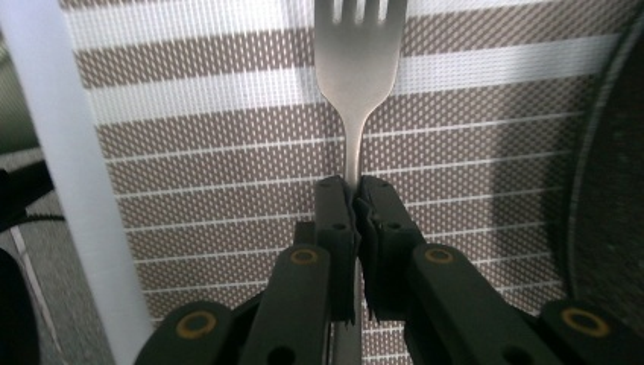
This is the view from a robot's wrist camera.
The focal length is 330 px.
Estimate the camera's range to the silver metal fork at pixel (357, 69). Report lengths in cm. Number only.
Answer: 8.3
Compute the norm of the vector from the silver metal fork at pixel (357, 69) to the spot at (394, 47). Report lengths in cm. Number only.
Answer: 1.0
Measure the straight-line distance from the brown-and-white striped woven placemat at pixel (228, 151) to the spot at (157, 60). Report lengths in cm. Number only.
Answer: 3.5
